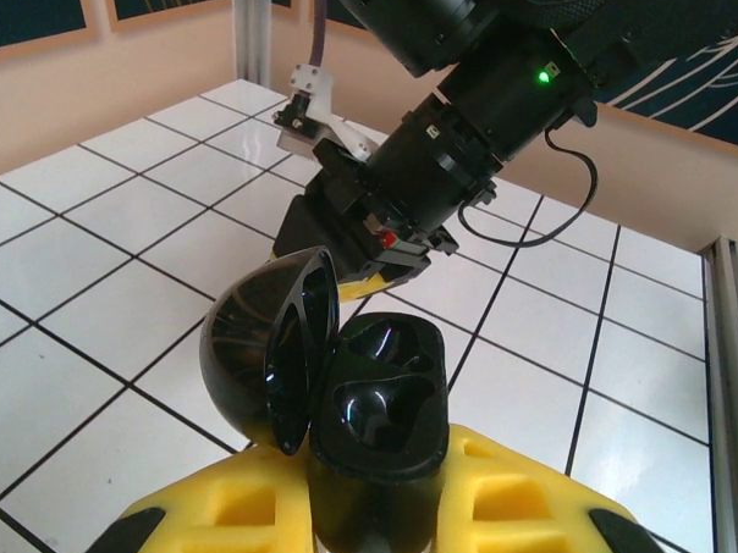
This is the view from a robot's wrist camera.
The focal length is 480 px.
Q: Which has the lower depth value, the open charging case at <378, 407> or point <556, 307>?
A: The open charging case at <378, 407>.
Q: Which has the lower depth value, point <442, 524> or point <70, 292>?
A: Point <442, 524>.
Q: Which has the lower depth value, point <166, 130> or point <176, 458>?
A: Point <176, 458>.
Q: Which has the lower depth value, point <431, 388> or point <692, 363>?
A: Point <431, 388>.
